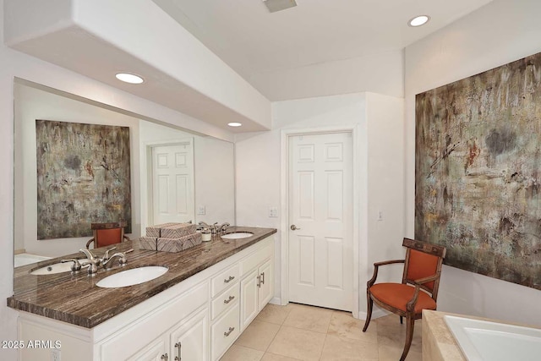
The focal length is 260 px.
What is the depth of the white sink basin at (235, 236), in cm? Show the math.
Edges: (221, 236), (253, 234)
True size: about 35.8 cm
Size in pixels = sqrt((253 - 221)^2 + (236 - 234)^2) = 32 px
Distance from the camera = focal length * true size / size in pixels = 260 * 35.8 / 32 = 290.9 cm
